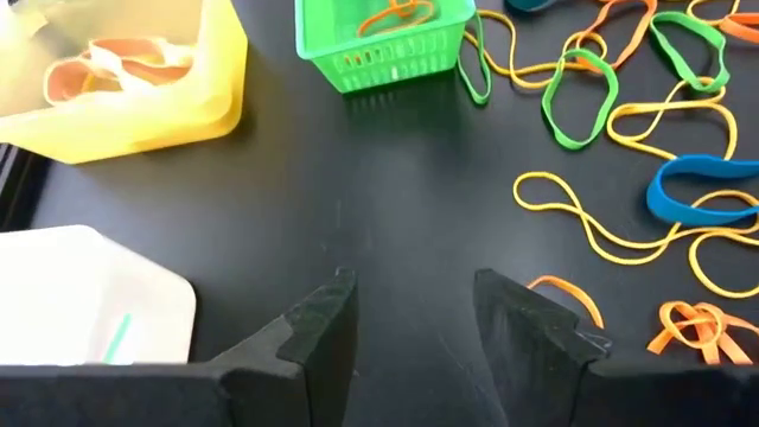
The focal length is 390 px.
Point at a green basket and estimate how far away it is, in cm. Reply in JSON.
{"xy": [362, 63], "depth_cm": 25.9}
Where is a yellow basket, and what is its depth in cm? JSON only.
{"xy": [96, 128], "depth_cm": 27.7}
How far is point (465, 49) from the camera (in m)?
0.288
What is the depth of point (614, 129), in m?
0.244
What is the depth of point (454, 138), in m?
0.264
